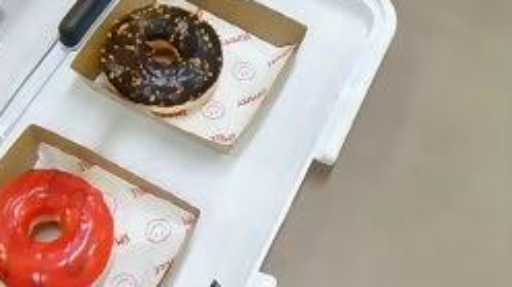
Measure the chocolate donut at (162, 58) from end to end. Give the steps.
True size ≈ 9.1 cm
Edge pixels: (111, 31), (215, 83)
Apparent size = sqrt((215 - 111)^2 + (83 - 31)^2) = 116 px
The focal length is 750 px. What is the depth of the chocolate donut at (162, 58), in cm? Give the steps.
Distance = focal length * true size / apparent size = 750 * 9.1 / 116 = 58.8 cm
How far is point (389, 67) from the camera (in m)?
0.635
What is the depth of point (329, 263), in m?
0.524
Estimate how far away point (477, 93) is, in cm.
64.0
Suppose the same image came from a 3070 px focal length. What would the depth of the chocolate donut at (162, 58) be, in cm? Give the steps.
Distance = focal length * true size / apparent size = 3070 * 9.1 / 116 = 240.8 cm
